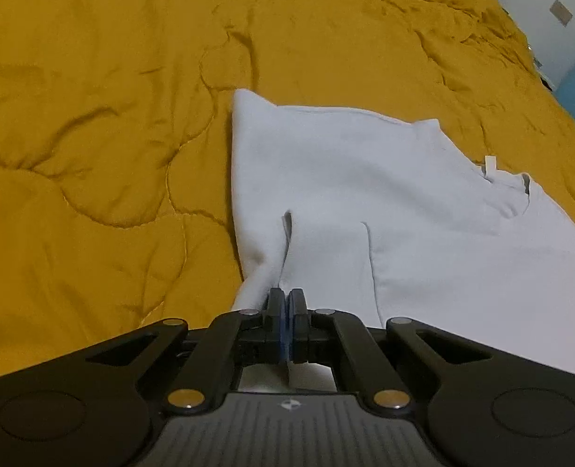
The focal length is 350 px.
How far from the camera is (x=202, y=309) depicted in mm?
161

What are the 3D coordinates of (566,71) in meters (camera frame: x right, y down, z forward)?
(1.868, -1.046, 1.574)

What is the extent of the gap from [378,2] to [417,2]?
0.245m

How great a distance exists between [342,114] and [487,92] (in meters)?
0.407

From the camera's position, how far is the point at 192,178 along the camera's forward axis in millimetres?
205

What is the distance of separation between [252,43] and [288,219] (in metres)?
0.215

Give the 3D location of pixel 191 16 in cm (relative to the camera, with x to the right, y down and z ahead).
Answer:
(-10.1, -22.7, 30.5)

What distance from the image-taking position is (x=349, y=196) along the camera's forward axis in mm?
226

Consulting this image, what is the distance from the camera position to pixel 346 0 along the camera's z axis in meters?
0.545

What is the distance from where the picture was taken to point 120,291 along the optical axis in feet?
0.489

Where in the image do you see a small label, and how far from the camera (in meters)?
[491, 165], 0.346 meters

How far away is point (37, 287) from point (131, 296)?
46 mm

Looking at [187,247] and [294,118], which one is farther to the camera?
[294,118]

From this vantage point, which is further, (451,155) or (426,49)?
(426,49)

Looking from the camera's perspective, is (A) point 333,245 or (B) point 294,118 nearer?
(A) point 333,245

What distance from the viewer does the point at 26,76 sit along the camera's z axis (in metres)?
0.186

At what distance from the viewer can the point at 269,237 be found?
183 mm

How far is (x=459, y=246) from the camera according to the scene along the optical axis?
23.9cm

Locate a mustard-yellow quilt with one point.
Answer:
(77, 111)

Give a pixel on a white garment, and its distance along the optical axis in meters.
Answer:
(405, 200), 0.248 meters
